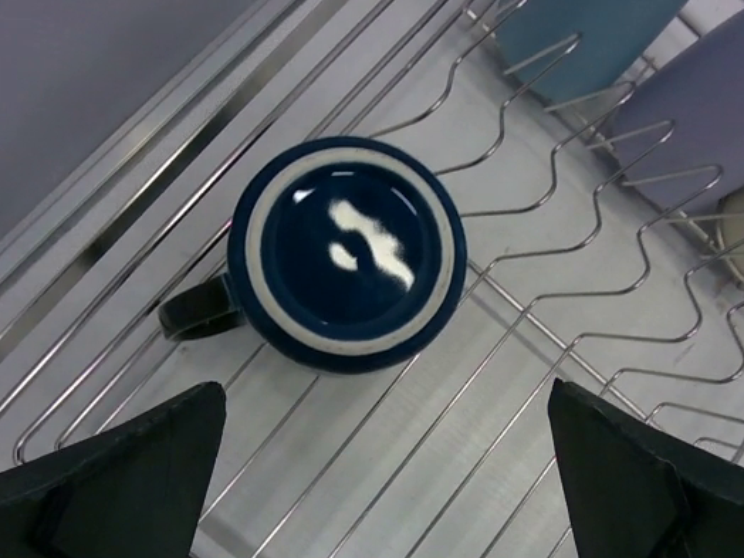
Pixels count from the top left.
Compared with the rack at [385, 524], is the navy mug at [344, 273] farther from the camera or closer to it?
Closer.
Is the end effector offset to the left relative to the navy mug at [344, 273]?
No.
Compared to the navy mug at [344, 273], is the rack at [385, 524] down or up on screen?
Down.
